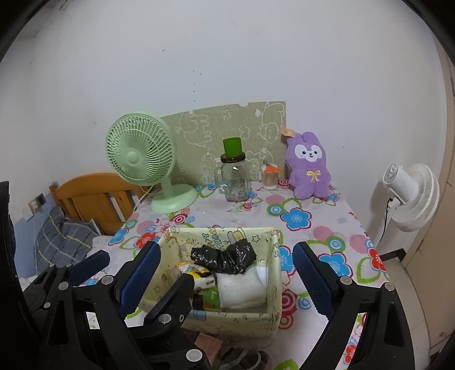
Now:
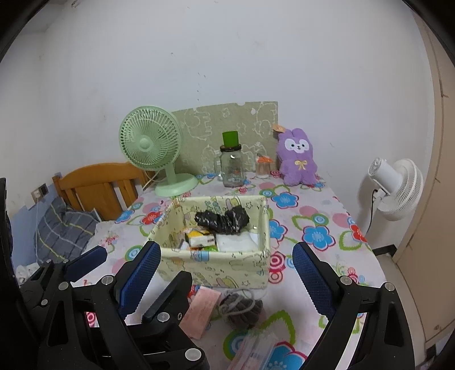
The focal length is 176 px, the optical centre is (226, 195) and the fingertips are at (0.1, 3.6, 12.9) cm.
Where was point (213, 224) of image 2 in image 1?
[212, 263]
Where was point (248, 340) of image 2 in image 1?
out of view
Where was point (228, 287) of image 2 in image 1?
[231, 336]
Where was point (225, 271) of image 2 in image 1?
[227, 327]
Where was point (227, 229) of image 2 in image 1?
[230, 269]
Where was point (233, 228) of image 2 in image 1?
[237, 269]
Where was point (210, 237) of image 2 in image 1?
[209, 279]
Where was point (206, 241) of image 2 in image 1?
[205, 283]
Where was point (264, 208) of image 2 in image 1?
[275, 247]
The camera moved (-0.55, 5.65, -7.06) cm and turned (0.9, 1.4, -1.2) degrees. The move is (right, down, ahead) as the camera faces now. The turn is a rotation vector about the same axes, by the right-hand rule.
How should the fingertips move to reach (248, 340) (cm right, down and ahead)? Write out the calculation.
Match in image 1: out of view, so can't triangulate
Estimated depth ~ 18.4 cm
Right of the camera ~ 3.1 cm
Down from the camera ~ 20.6 cm
From the fingertips = (right, down, depth) - fingertips = (3.1, 20.6, 18.4) - (0.1, 3.6, 12.9) = (3.0, 17.0, 5.5) cm
Between the fingers? no
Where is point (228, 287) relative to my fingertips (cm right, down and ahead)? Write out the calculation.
Match in image 1: (231, 336)
Lens distortion: too large to triangulate
Estimated depth ~ 26.7 cm
Right of the camera ~ 0.4 cm
Down from the camera ~ 15.6 cm
From the fingertips = (right, down, depth) - fingertips = (0.4, 15.6, 26.7) - (0.1, 3.6, 12.9) = (0.3, 12.0, 13.8) cm
Between the fingers? no
